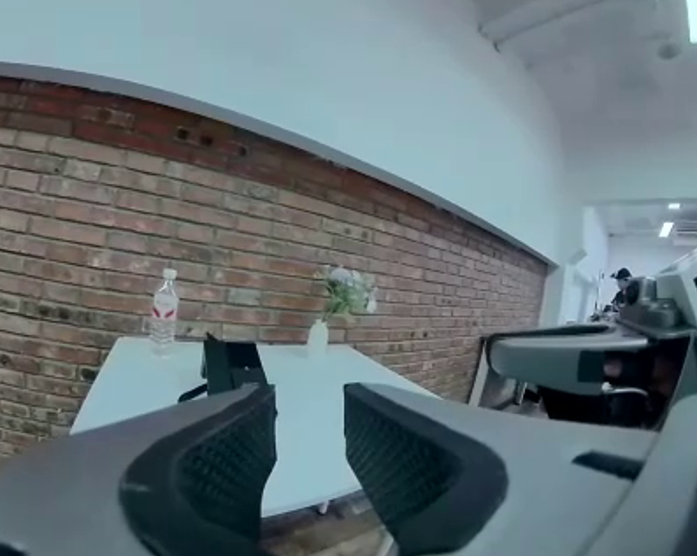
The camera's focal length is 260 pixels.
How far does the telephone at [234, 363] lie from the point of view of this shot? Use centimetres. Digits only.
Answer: 50.4
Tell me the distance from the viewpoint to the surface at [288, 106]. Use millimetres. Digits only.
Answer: 683
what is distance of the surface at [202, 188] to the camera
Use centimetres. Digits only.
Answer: 70.0
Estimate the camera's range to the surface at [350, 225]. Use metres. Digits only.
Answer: 1.031
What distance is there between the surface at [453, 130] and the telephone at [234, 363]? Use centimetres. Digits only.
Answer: 133.6
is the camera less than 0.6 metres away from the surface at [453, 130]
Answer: No
